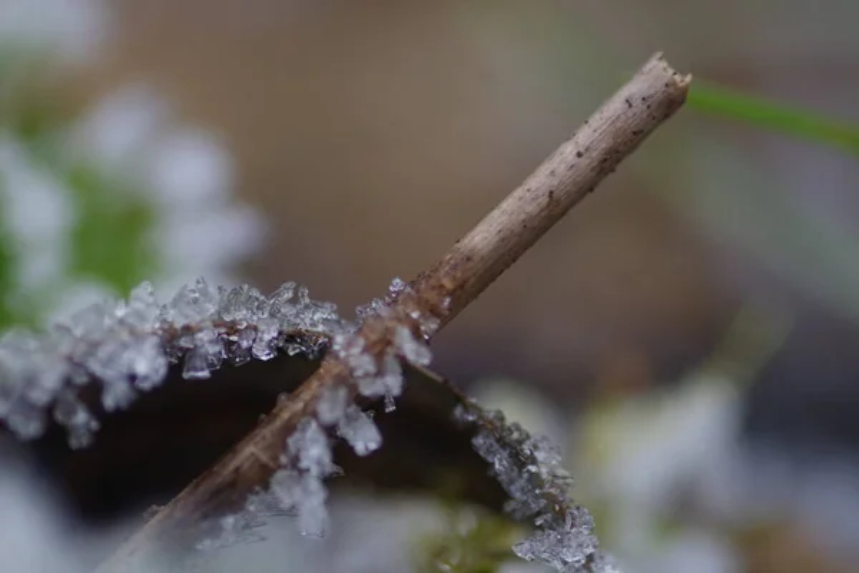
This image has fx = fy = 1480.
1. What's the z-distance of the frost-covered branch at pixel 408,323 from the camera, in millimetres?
Maybe 90mm.
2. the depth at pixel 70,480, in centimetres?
The depth is 10.6cm.
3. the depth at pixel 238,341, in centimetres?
9.3cm or so.
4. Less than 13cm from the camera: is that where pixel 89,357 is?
Yes
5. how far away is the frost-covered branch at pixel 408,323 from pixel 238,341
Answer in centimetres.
That's roughly 1.1cm.
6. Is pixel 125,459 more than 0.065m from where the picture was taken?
Yes
